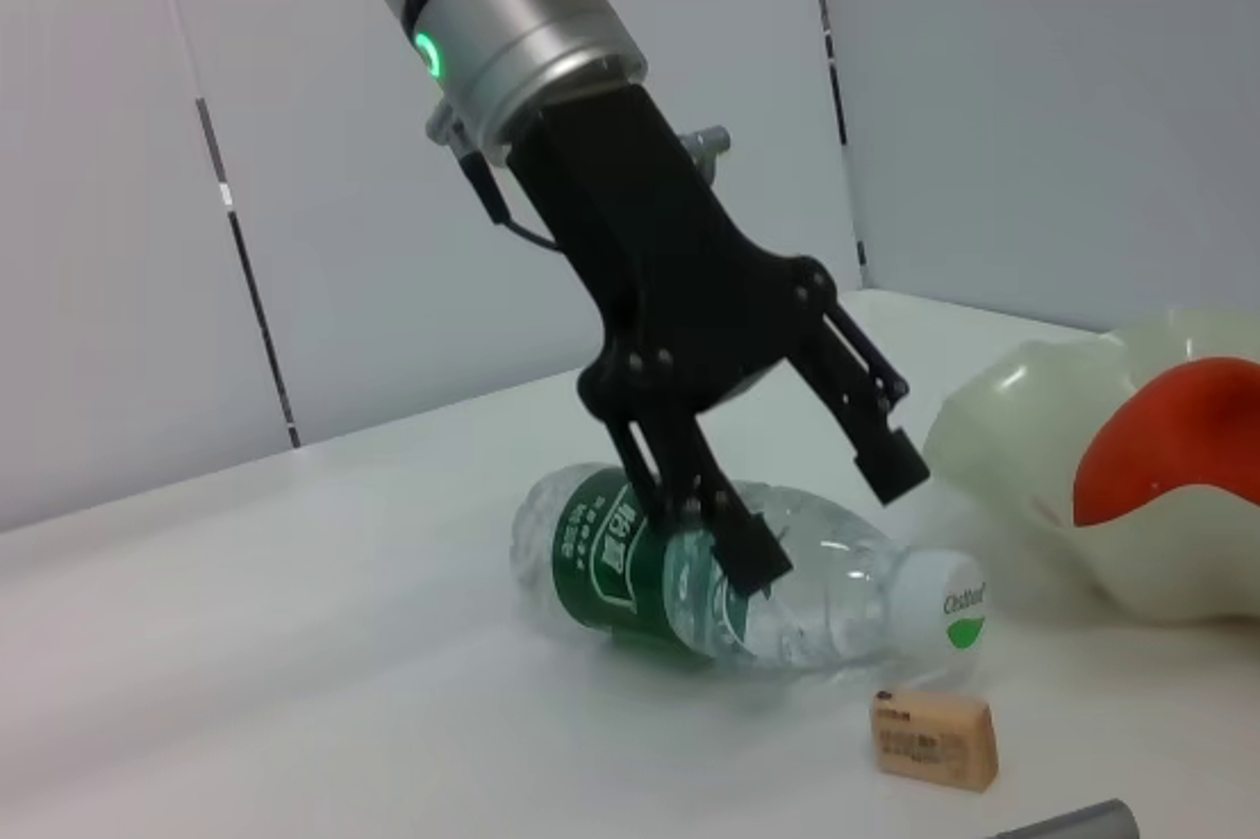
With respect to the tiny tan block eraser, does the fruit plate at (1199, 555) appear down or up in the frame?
up
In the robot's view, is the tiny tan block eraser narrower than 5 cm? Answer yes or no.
yes
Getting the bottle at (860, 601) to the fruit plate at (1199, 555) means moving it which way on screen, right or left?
right
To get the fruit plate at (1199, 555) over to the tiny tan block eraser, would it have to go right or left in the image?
left
